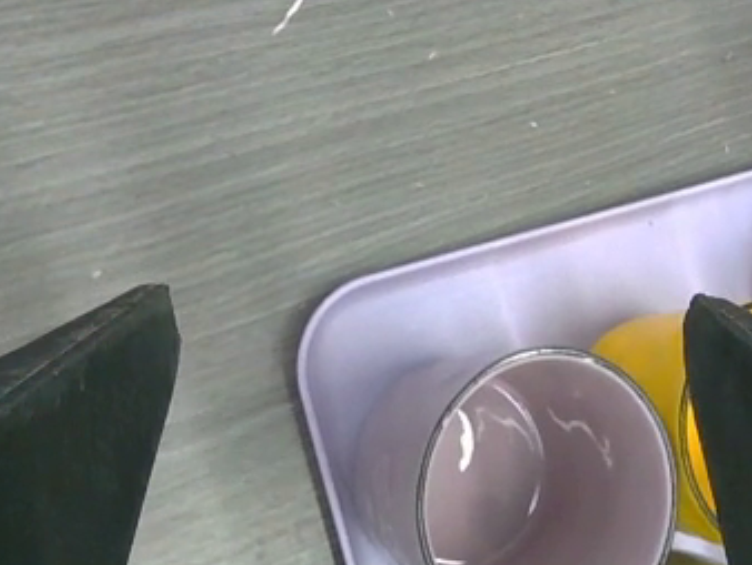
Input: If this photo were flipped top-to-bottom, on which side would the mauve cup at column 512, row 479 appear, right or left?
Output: Right
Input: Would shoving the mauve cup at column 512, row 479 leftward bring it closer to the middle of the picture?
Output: Yes
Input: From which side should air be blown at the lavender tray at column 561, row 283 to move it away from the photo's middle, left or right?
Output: Left
